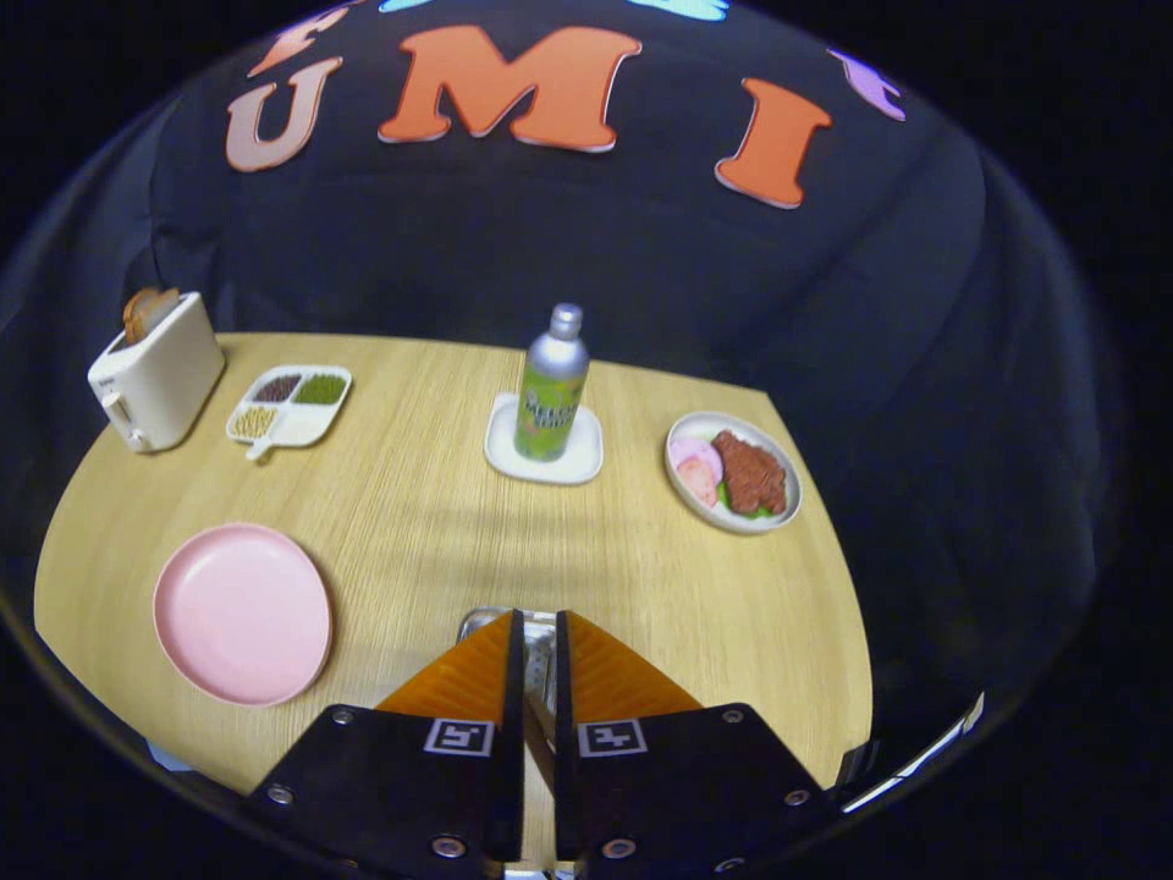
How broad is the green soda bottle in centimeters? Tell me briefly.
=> Probably around 5.4 centimeters.
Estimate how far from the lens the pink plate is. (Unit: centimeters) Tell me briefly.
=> Somewhere near 25.2 centimeters.
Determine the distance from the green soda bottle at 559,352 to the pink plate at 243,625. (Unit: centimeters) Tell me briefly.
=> About 40.3 centimeters.
